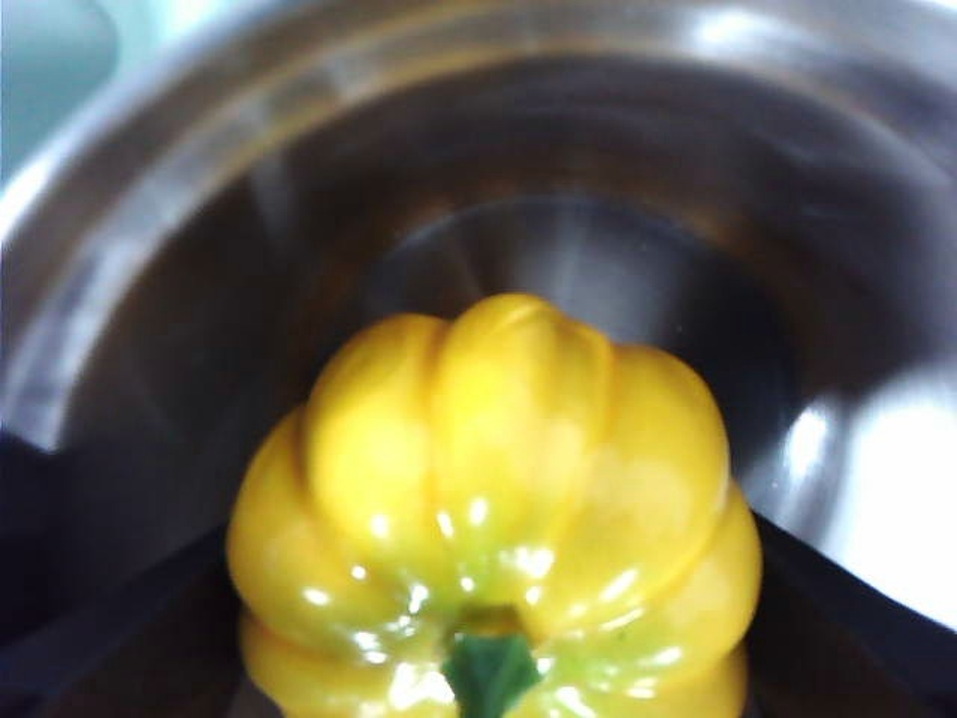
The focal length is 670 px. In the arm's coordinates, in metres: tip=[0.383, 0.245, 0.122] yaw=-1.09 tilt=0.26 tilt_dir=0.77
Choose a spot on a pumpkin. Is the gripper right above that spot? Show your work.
Pumpkin: pixel (495, 507)
Going straight down, the gripper lands at: (495, 518)
Error right in the picture ≈ 0.003 m
Error up in the picture ≈ 0.018 m
Picture right, in the arm's axes = (cos(yaw), sin(yaw)) = (cos(-1.09), sin(-1.09)) = (0.462, -0.887)
Picture up, in the arm's axes = (-sin(yaw), cos(yaw)) = (0.887, 0.462)
Move = error right × picture right + error up × picture up = 0.003 × (0.462, -0.887) + 0.018 × (0.887, 0.462) = (0.017, 0.006) m
Target = tip + move = (0.383, 0.245) + (0.017, 0.006) = (0.400, 0.251) m
Length of the move = √(0.017² + 0.006²) = 0.018 m
Lined up (within 0.02 m)? 0.018 < 0.02, so yes
